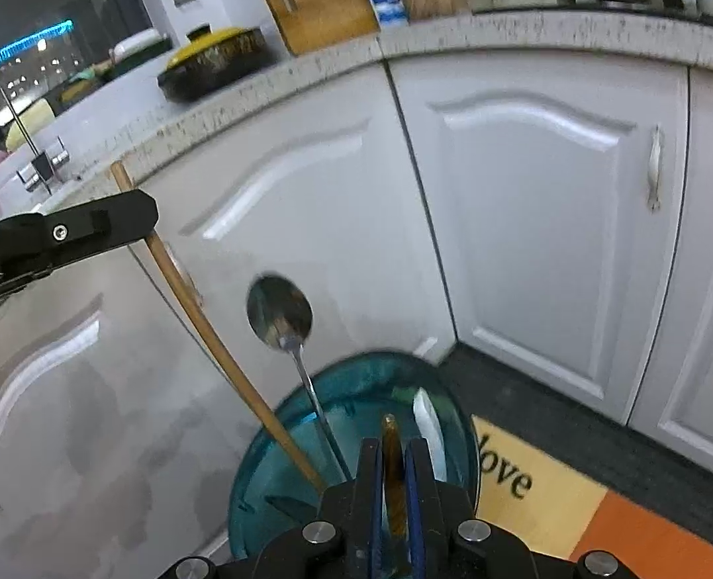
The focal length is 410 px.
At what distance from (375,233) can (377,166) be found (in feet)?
0.389

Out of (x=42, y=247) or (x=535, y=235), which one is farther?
(x=535, y=235)

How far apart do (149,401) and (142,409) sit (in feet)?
0.058

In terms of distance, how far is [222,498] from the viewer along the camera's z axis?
2.125 feet

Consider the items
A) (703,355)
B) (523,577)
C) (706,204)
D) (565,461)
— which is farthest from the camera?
(565,461)

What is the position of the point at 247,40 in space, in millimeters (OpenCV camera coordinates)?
(-234, -533, 725)

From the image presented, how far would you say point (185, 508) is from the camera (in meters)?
0.595

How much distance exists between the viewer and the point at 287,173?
1.841ft

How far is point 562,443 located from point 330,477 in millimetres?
707

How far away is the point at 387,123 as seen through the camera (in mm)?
641

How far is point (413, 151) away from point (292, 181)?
0.788 ft

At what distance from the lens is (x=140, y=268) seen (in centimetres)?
46.6

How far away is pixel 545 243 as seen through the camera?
585 millimetres

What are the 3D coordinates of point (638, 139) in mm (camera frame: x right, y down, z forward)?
(316, -187, 366)

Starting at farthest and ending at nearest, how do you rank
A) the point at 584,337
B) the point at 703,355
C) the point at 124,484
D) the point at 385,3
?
the point at 385,3
the point at 584,337
the point at 124,484
the point at 703,355

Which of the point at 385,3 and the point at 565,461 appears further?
the point at 385,3

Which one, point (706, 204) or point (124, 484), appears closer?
point (706, 204)

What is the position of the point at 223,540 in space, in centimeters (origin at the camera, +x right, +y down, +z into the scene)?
(-27.9, 49.1, 67.7)

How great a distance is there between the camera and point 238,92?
45.1cm

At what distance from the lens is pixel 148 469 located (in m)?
0.534

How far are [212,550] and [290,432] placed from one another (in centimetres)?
68.8

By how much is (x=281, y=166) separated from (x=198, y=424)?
1.331ft

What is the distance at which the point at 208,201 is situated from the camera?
0.498 metres
